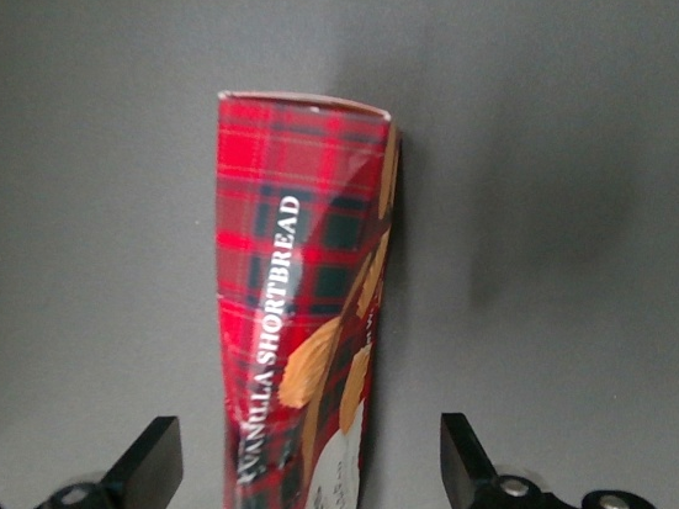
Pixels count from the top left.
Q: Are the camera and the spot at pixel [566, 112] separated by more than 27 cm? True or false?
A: False
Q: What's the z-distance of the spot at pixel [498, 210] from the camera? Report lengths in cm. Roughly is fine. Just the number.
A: 21
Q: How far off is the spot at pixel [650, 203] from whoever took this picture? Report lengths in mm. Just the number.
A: 202
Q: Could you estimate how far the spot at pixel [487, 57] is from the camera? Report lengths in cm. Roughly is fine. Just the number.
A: 20
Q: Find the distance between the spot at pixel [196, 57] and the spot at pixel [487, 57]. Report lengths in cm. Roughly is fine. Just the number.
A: 12
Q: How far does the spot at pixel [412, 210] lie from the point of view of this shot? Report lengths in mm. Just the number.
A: 214
